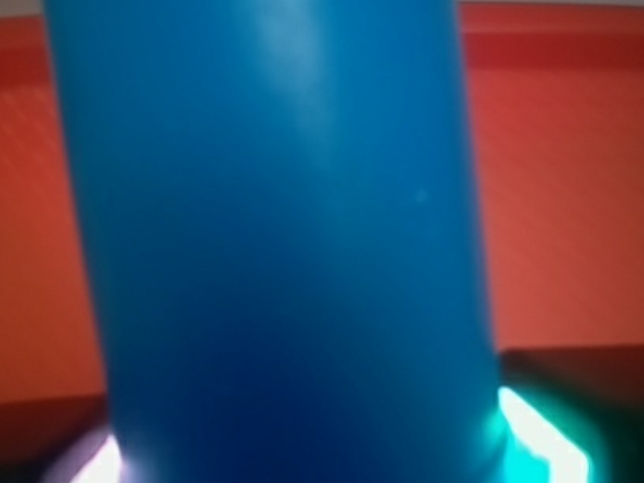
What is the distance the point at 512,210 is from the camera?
190mm

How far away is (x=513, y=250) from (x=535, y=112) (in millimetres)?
54

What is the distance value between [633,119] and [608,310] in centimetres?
7.6

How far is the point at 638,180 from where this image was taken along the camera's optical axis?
0.20 meters

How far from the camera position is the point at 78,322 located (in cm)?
17.6

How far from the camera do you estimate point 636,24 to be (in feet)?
0.65

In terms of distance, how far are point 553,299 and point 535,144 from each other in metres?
0.06

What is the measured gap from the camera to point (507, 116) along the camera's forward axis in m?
0.20

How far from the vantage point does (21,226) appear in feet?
0.58

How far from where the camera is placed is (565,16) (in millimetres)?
196

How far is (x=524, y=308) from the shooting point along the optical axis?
186 mm

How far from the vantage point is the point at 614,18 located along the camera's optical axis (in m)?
0.20

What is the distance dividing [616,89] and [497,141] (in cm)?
5.6

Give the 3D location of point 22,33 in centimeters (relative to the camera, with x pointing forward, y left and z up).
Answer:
(17.5, 10.4, 7.3)

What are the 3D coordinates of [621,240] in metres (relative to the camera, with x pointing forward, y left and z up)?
(0.193, -0.113, 0.000)

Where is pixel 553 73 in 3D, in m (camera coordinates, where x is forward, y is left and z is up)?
(0.199, -0.089, 0.065)
